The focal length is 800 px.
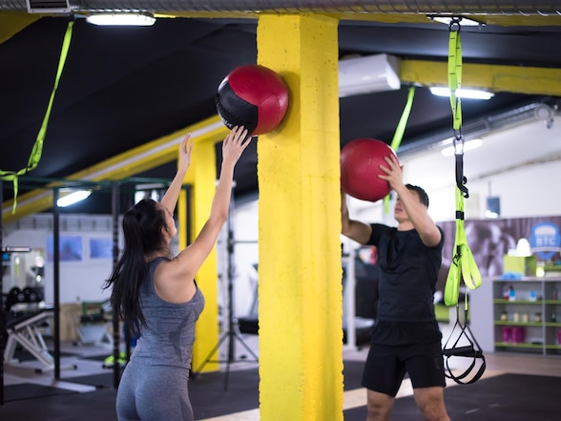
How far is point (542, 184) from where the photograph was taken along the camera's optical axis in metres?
15.4

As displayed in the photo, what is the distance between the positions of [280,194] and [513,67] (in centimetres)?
414

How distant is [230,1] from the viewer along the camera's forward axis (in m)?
3.86

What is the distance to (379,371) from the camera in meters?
3.90

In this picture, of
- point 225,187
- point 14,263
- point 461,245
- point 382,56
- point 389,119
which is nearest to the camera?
point 225,187

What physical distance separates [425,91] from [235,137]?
6.15 metres

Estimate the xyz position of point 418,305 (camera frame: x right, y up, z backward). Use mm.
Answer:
(676, -463, -3932)

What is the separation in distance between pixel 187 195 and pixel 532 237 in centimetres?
800

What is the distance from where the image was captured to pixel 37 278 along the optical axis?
10106 mm

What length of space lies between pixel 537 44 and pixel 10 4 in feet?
13.2

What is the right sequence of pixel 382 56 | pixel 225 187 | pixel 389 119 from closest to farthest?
pixel 225 187 → pixel 382 56 → pixel 389 119

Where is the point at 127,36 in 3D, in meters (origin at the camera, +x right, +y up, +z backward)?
(-1.26, 1.42, -6.56)

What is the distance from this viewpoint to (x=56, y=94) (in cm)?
785

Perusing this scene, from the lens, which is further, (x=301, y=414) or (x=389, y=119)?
(x=389, y=119)

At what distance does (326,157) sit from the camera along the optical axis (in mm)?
4302

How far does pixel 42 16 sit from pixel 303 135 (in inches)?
97.8

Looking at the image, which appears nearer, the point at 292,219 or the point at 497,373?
the point at 292,219

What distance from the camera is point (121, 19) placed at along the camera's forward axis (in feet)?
16.3

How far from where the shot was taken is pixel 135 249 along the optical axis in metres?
2.78

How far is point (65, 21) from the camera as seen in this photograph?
5990 mm

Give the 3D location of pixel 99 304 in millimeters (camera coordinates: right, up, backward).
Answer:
(-2824, -1460, -12498)

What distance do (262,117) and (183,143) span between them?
74 centimetres

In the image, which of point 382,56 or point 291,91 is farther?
point 382,56
